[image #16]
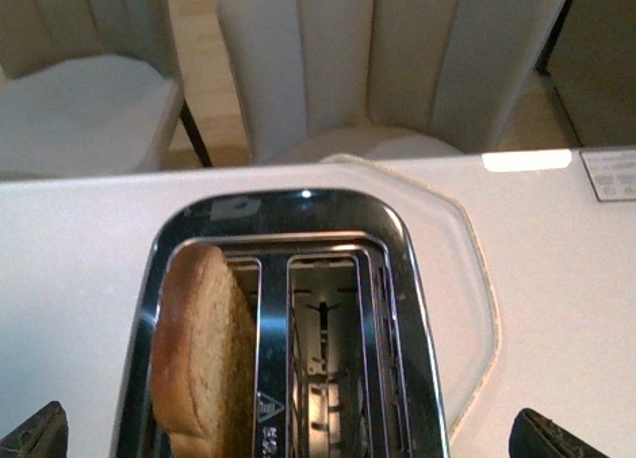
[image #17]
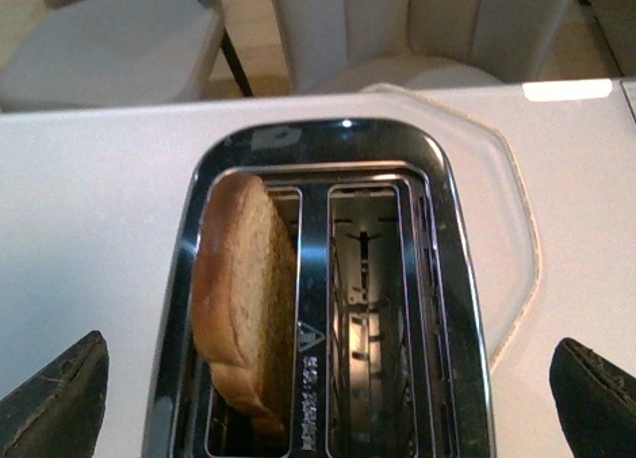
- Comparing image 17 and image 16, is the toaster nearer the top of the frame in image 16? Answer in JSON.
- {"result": "no"}
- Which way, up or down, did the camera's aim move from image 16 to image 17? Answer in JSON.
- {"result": "down"}
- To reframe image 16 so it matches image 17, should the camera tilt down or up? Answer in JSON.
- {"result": "down"}
